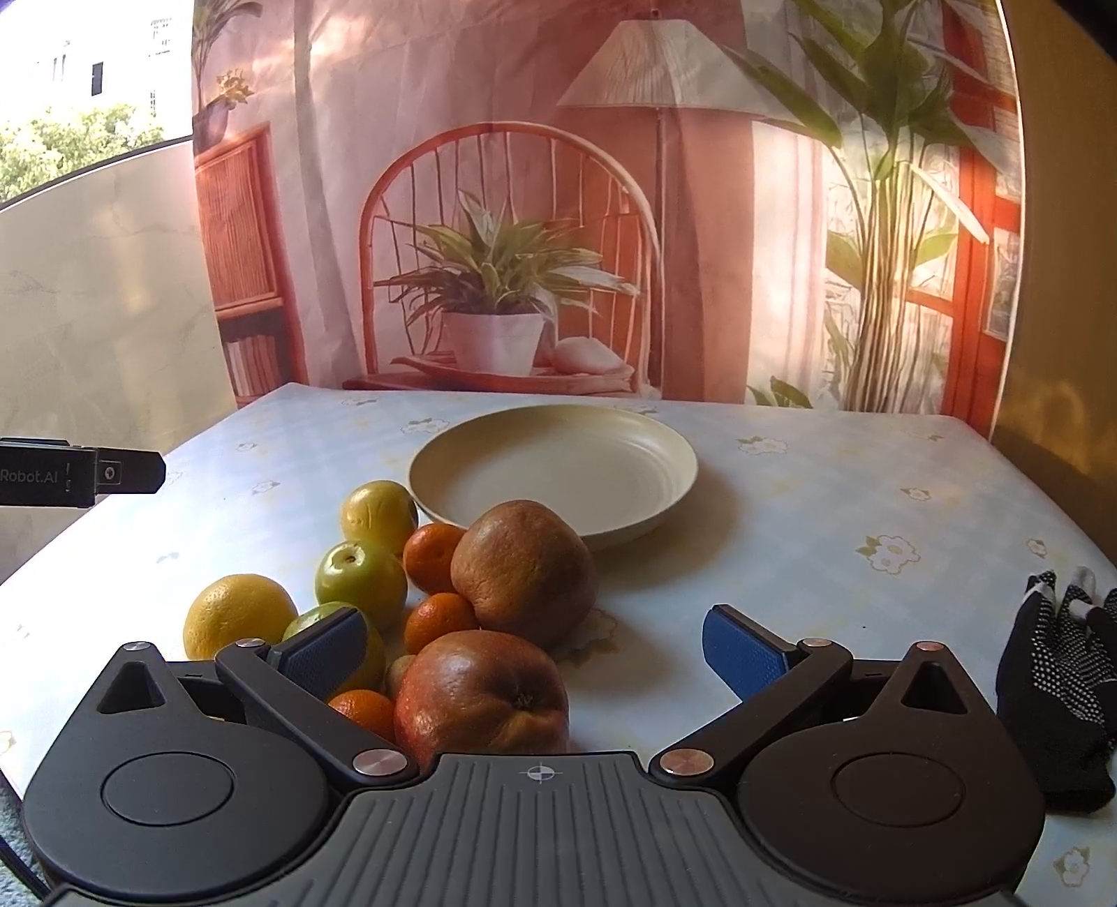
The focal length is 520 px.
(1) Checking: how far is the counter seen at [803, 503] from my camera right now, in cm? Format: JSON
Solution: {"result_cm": 33.1}
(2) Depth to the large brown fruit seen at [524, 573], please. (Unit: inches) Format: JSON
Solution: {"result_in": 8.3}
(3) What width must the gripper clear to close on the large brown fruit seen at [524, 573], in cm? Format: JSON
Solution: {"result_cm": 6.4}
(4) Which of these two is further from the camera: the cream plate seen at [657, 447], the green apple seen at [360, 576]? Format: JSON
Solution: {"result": "cream plate"}
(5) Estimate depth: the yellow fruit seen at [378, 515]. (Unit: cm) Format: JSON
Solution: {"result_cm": 28.7}
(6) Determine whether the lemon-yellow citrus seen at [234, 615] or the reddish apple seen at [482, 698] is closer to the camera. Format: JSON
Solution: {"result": "reddish apple"}
